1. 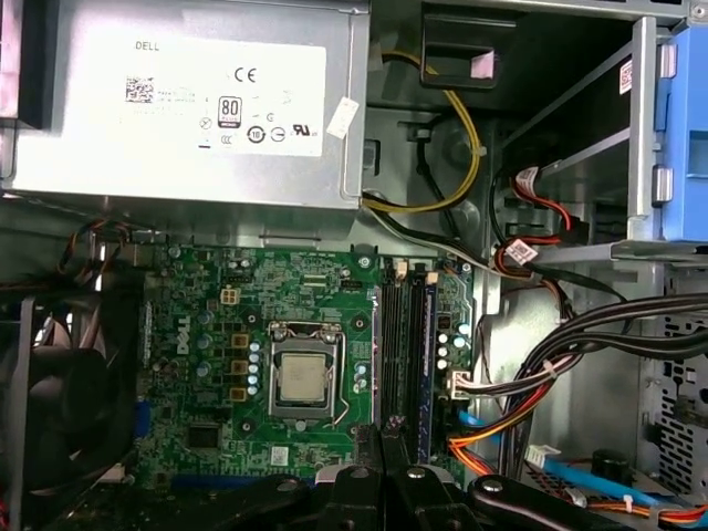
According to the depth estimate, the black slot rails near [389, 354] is 0.30 m from the camera.
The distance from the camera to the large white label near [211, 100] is 0.17 m.
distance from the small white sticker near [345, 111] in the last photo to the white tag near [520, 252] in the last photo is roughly 0.13 m
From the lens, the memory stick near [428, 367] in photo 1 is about 0.29 m away.
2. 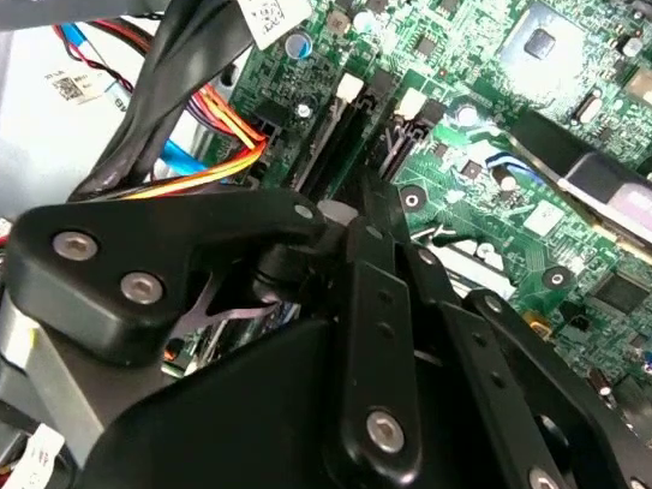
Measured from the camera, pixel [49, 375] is 0.07 m away.
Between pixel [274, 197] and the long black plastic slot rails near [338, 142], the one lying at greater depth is the long black plastic slot rails near [338, 142].
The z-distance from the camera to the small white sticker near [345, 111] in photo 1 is 0.17 m.
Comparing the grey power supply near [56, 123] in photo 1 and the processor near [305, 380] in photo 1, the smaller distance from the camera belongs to the grey power supply.
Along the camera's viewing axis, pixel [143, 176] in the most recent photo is 0.14 m out.
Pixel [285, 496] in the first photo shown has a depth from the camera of 0.10 m.
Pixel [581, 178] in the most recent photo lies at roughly 0.11 m from the camera.
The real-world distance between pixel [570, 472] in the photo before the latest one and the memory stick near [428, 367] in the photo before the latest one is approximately 0.11 m.
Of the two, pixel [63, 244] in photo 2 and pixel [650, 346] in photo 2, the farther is pixel [650, 346] in photo 2.
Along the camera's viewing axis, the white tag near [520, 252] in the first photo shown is 0.24 m out.
